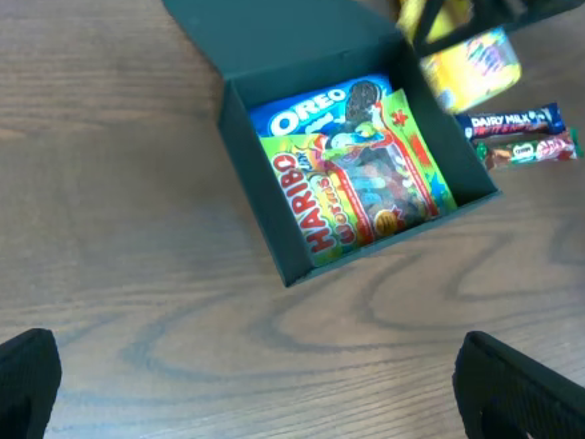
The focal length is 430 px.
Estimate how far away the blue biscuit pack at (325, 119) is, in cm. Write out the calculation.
Actual size ≈ 5.2 cm
Opposite edges: (318, 90), (330, 137)
Size in the image = √((330 - 318)² + (137 - 90)²) = 49 px
Distance = focal length · actual size / size in the image = 430 · 5.2 / 49 = 45.6 cm
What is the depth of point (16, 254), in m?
0.37
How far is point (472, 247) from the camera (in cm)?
45.1
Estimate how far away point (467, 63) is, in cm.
30.5
